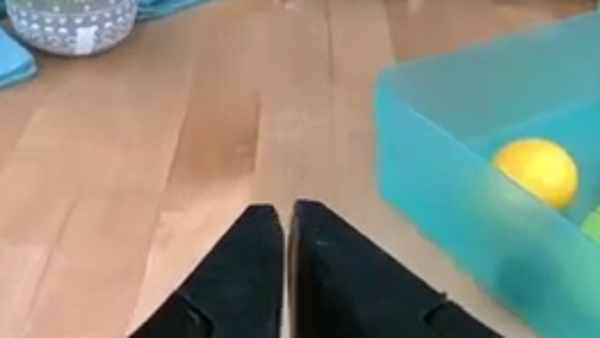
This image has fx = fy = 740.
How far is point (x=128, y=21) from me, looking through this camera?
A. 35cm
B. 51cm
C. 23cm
B. 51cm
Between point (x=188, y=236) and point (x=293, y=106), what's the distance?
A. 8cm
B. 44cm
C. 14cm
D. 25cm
C. 14cm
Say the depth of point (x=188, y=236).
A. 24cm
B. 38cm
B. 38cm
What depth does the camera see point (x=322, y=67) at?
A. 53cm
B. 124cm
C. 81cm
A. 53cm
